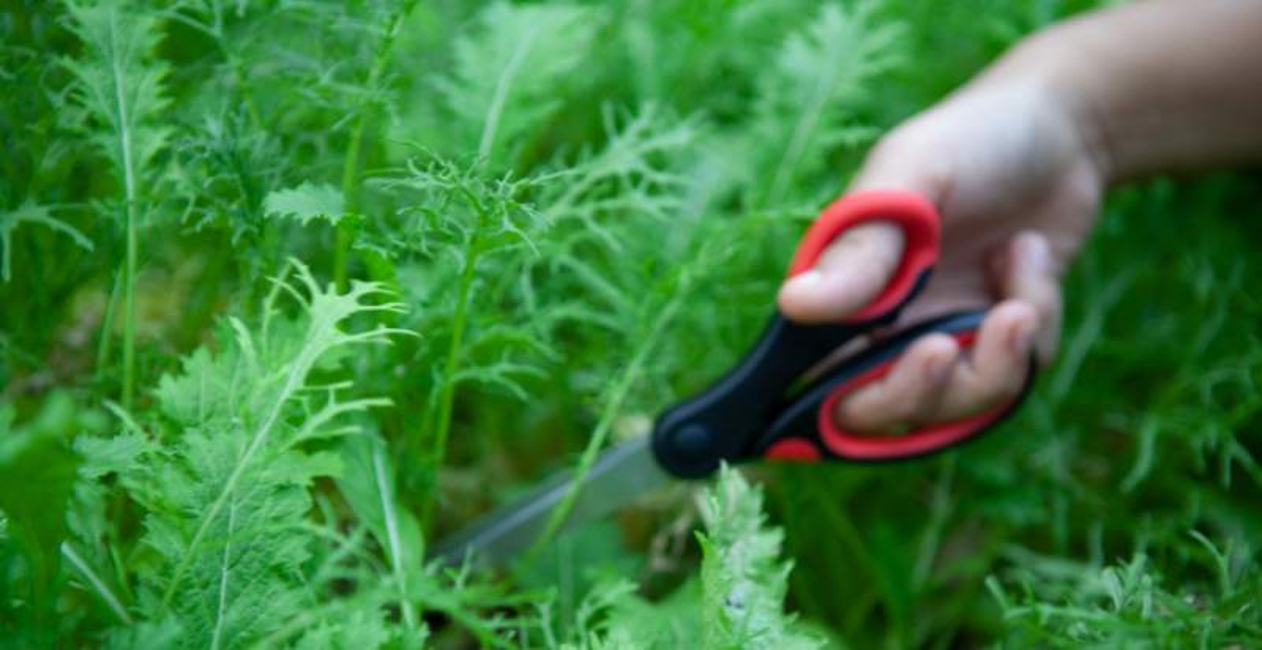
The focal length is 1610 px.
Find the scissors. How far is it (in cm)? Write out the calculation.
Pixel: (769, 395)
Endpoints: (447, 560), (981, 314)
Apparent span = sqrt((981 - 447)^2 + (560 - 314)^2) = 588 px
Physical span ≈ 18.5 cm
Distance from the camera = focal length * physical span / apparent span = 1610 * 18.5 / 588 = 50.7 cm
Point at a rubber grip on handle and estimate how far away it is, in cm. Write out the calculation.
Pixel: (901, 440)
Endpoints: (819, 431), (1013, 406)
Apparent span = sqrt((1013 - 819)^2 + (431 - 406)^2) = 196 px
Physical span ≈ 6.3 cm
Distance from the camera = focal length * physical span / apparent span = 1610 * 6.3 / 196 = 51.8 cm
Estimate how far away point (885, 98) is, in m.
0.671
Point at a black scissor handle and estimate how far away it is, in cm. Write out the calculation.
Pixel: (795, 343)
Endpoints: (672, 472), (925, 201)
Apparent span = sqrt((925 - 672)^2 + (472 - 201)^2) = 371 px
Physical span ≈ 11.5 cm
Distance from the camera = focal length * physical span / apparent span = 1610 * 11.5 / 371 = 49.9 cm
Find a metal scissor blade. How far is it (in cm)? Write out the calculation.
Pixel: (538, 505)
Endpoints: (437, 559), (655, 461)
Apparent span = sqrt((655 - 437)^2 + (559 - 461)^2) = 239 px
Physical span ≈ 7.6 cm
Distance from the camera = focal length * physical span / apparent span = 1610 * 7.6 / 239 = 51.2 cm
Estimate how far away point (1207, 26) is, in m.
0.603
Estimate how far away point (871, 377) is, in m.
0.513
